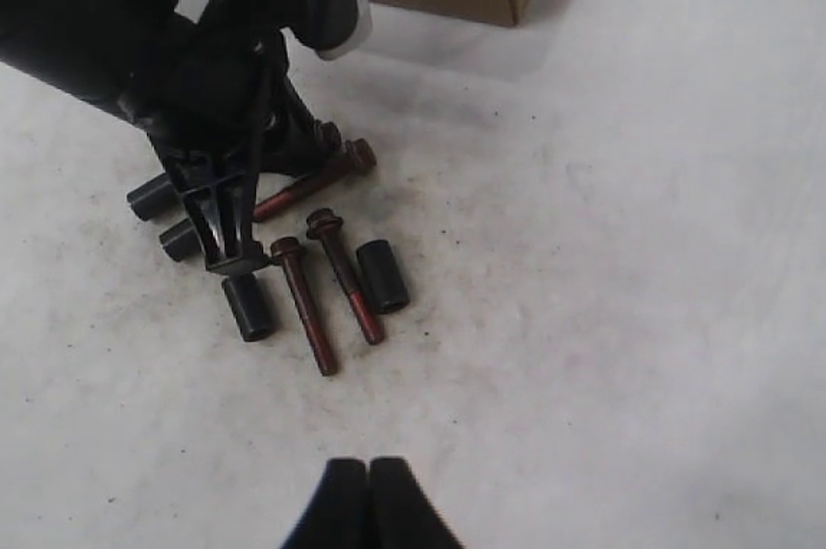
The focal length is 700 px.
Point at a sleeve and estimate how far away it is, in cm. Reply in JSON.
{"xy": [380, 278], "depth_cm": 34.4}
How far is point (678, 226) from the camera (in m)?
0.325
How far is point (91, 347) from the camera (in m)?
0.396
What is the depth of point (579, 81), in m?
0.351
